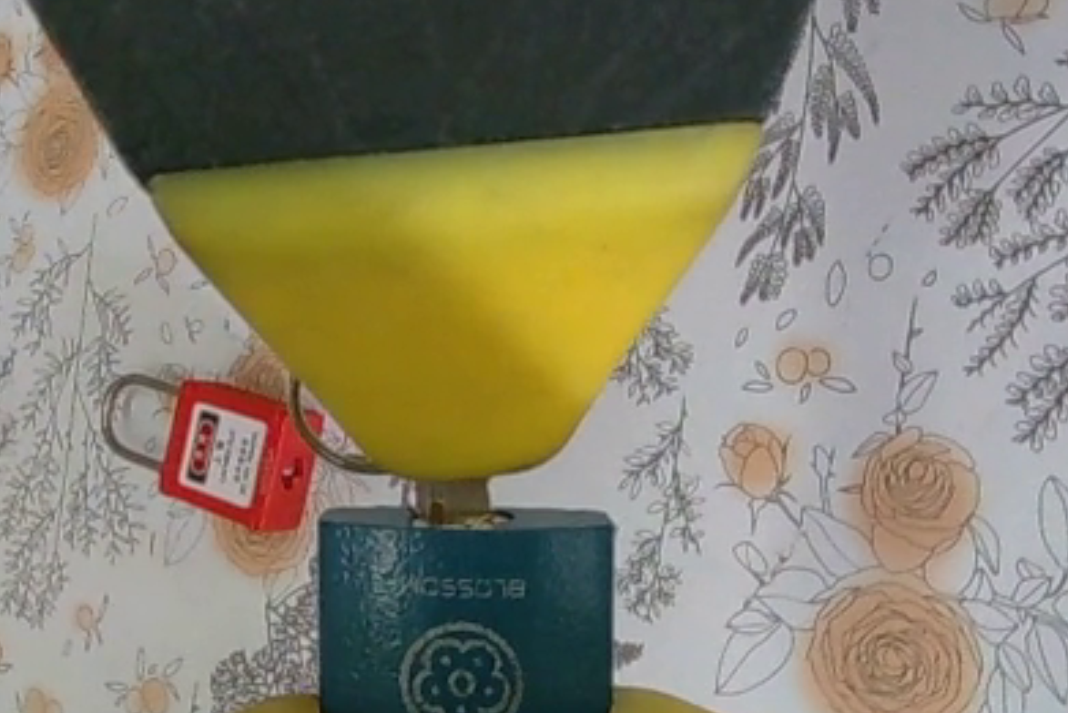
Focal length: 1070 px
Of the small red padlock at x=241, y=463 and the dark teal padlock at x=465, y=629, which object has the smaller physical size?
The dark teal padlock.
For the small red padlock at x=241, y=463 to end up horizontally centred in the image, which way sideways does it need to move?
Right.
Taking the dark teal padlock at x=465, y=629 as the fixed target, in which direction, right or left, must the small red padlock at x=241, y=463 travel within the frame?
Right.
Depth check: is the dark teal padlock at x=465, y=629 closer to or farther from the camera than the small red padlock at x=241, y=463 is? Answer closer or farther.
Closer.
